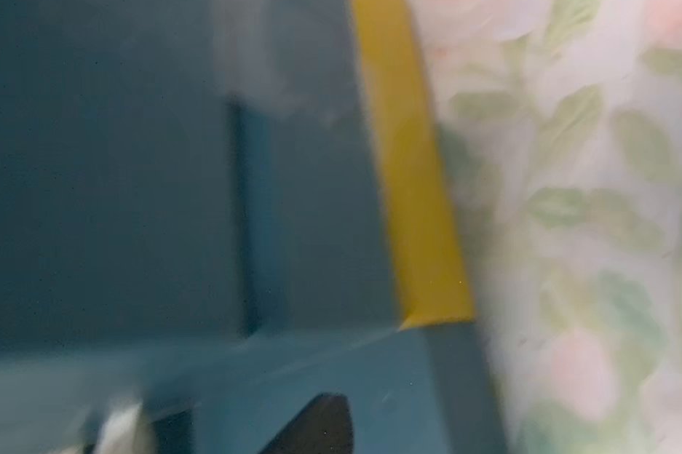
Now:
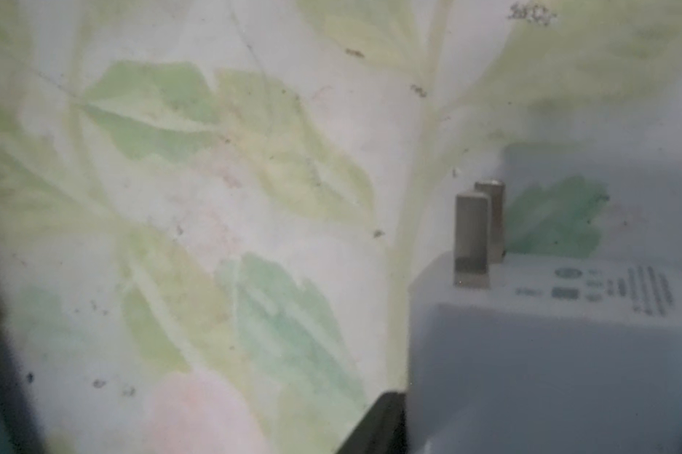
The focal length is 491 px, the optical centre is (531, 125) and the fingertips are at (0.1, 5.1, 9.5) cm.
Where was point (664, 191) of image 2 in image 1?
out of view
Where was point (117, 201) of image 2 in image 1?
[538, 249]
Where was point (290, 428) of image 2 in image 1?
[625, 357]
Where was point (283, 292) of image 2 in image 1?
[620, 286]
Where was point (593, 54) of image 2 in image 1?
out of view
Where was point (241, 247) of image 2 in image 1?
[599, 266]
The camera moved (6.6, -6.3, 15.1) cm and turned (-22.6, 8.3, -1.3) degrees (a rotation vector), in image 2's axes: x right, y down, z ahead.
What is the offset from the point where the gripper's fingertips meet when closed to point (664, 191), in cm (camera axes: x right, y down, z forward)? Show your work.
In image 1: out of view, so can't triangulate
Estimated depth ≈ 10.2 cm
Right of the camera = (x − centre x) × depth / focal length = (664 − 531) × 10.2 / 491 = 2.8 cm
Down from the camera = (y − centre y) × depth / focal length = (191 − 125) × 10.2 / 491 = 1.4 cm
From the fingertips = (right, down, depth) − fingertips = (2.8, 1.4, 10.2) − (0.1, 5.1, 9.5) = (2.7, -3.7, 0.7) cm
Between the fingers? no
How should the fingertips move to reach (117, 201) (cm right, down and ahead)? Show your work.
In image 1: (538, 249)
Lens distortion: small
With the camera's turn undone = (538, 249) rotated by (22.6, -8.3, 1.3) degrees = (466, 51)
Parallax in x = 466 − 117 = 349 px
Pixels from centre = 466 − 531 = -65 px
Depth = (focal length × move right − pixels from centre × move ahead) / parallax = (491 × 6.6 − (-65) × 15.1) / 349 = (3240.6 − (-981.5)) / 349 = 4222.1 / 349 = 12.1 cm
Right of the camera = (x − centre x) × depth / focal length = (117 − 531) × 12.1 / 491 = -10.2 cm
Down from the camera = (y − centre y) × depth / focal length = (201 − 125) × 12.1 / 491 = 1.9 cm
From the fingertips = (right, down, depth) − fingertips = (-10.2, 1.9, 12.1) − (0.1, 5.1, 9.5) = (-10.3, -3.2, 2.6) cm
Between the fingers? no
